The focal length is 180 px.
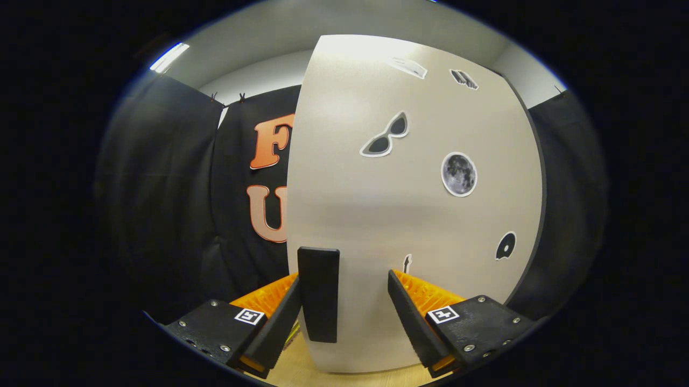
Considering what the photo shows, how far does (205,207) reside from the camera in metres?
0.727

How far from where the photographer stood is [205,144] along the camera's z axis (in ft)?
2.283

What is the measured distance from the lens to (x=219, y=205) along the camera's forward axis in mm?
767

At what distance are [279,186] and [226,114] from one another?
2.231 feet

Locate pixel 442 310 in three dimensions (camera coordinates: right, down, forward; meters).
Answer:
(0.050, 0.068, 0.067)

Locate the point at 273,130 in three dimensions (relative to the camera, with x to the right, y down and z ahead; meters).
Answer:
(-0.368, -0.388, 0.739)

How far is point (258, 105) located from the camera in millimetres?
740

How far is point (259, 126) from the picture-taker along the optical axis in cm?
73.8

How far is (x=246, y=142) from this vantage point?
2.455 ft

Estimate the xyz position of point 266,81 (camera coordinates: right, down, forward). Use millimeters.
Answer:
(-538, -890, 800)

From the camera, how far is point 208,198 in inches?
29.19

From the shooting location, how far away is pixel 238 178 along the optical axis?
2.496 feet

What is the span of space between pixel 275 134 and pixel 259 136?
0.095 meters

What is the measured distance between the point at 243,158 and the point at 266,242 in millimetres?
496

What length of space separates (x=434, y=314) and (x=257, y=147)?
3.007ft

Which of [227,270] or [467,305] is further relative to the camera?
[227,270]

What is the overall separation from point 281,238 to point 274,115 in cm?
70.7

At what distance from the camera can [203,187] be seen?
71.5 cm

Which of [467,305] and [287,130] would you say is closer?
[467,305]

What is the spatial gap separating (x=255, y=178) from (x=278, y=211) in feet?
0.709

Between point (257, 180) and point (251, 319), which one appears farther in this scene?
point (257, 180)
